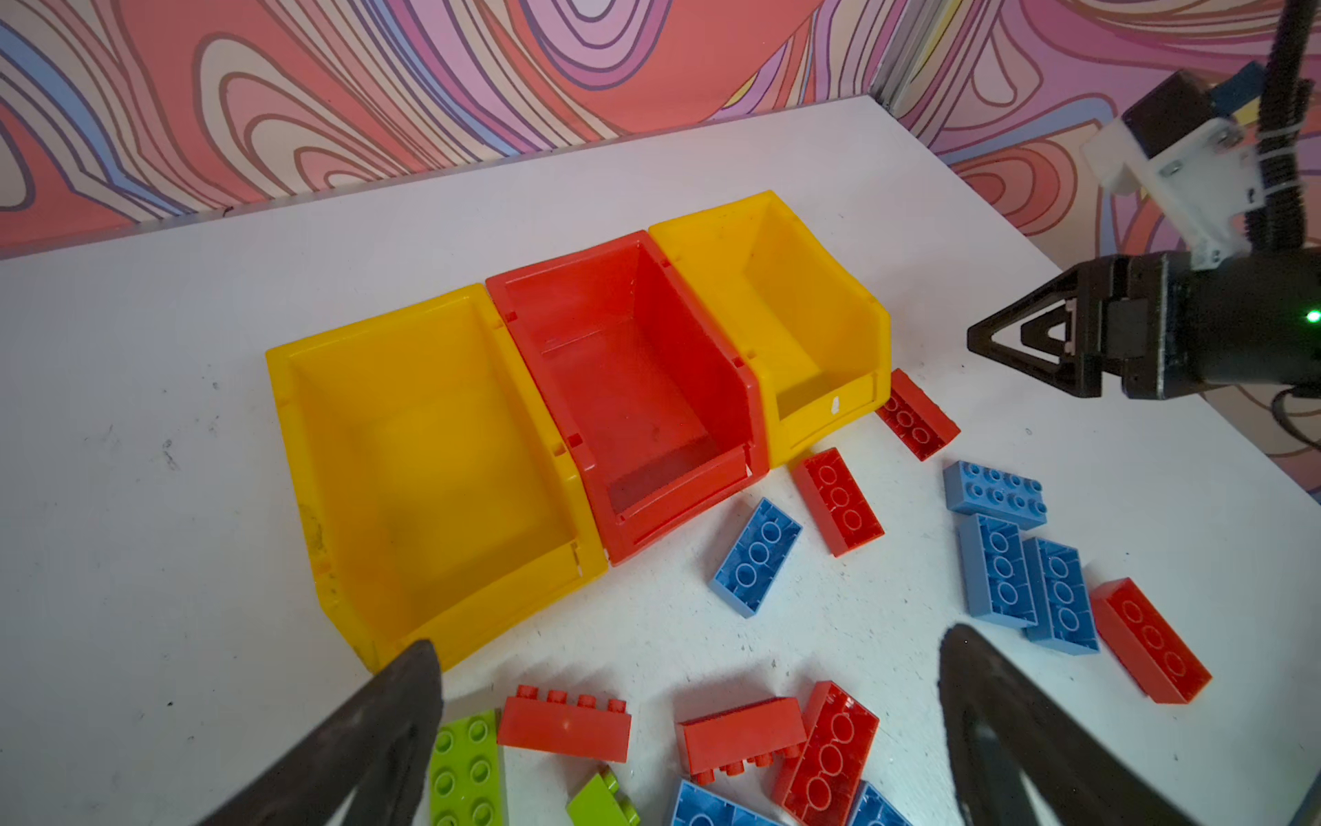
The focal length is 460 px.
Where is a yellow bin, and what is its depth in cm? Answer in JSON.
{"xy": [437, 486], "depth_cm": 30.5}
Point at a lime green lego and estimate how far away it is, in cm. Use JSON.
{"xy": [465, 796], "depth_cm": 22.3}
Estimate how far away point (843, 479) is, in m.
0.332
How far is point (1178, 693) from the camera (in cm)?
28.8
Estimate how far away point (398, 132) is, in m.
0.444
